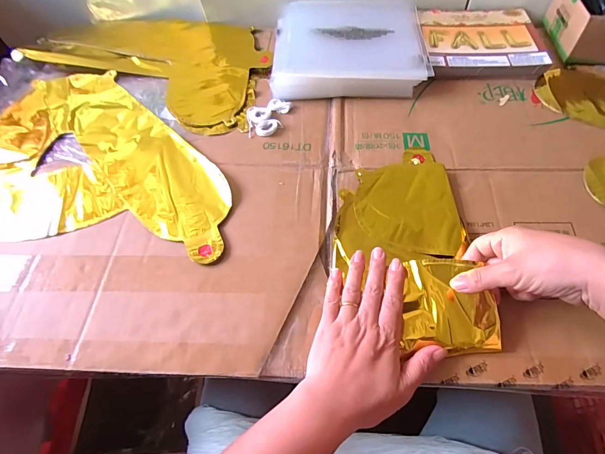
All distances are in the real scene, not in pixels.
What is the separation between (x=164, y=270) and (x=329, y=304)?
186mm

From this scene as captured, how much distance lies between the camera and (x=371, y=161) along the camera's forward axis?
0.447 meters

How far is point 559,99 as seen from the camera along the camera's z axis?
484mm

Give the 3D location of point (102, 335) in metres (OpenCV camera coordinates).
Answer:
(-0.198, 0.108, 0.370)

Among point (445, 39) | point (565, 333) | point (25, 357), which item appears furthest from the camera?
point (445, 39)

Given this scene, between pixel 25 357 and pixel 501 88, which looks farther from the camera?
pixel 501 88

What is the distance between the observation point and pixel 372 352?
30.5 cm

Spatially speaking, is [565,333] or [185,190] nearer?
[565,333]

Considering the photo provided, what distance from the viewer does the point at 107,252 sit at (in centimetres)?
41.9

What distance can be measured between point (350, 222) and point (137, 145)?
12.34 inches

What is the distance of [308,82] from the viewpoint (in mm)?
514

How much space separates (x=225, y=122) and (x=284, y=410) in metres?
0.386

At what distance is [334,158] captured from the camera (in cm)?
46.0

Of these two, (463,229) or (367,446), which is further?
(367,446)

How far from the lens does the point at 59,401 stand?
2.327 feet

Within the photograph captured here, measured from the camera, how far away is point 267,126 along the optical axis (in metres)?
0.496

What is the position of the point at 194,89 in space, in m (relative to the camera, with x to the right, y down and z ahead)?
(-0.161, -0.208, 0.550)

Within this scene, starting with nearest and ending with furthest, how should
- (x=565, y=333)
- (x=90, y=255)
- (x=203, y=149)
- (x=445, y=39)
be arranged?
(x=565, y=333), (x=90, y=255), (x=203, y=149), (x=445, y=39)

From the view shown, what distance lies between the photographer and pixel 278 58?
0.545m

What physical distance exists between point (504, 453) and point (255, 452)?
0.361 meters

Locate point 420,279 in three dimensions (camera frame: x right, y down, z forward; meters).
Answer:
(0.120, 0.053, 0.346)

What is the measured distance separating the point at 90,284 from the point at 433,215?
0.385m

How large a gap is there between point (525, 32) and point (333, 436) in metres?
0.645
